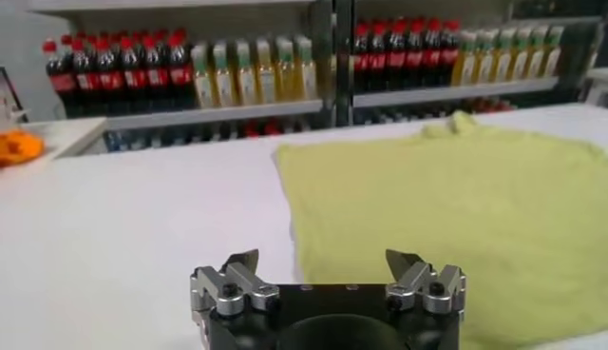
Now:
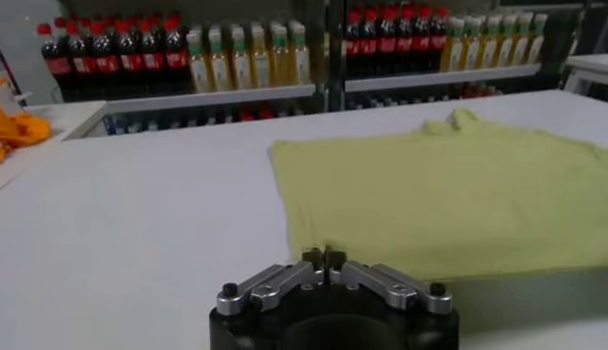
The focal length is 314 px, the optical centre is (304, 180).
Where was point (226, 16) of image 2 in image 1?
[232, 33]
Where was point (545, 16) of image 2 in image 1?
[561, 29]
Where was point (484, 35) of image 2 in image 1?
[497, 49]
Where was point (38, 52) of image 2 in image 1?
[42, 69]
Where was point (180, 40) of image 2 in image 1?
[184, 56]
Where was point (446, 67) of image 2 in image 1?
[457, 81]
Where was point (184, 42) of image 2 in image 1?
[189, 58]
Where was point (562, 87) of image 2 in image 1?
[583, 101]
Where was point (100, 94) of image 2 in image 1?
[103, 110]
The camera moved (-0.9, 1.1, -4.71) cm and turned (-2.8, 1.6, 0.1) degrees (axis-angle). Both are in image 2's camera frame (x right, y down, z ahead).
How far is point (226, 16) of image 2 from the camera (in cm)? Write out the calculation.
Same point in image 1: (232, 33)
Lens distortion: small
With the camera's turn undone = (232, 33) rotated by (2.8, -1.6, -0.1) degrees = (221, 13)
Disparity in x = 221 − 226 = -5 px, too small to triangulate
Estimated depth ≈ 126.1 cm
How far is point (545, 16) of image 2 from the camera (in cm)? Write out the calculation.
Same point in image 1: (561, 29)
Lens distortion: small
With the camera's turn undone = (561, 29) rotated by (2.8, -1.6, -0.1) degrees = (553, 13)
Disparity in x = 553 − 545 = 8 px, too small to triangulate
Estimated depth ≈ 122.5 cm
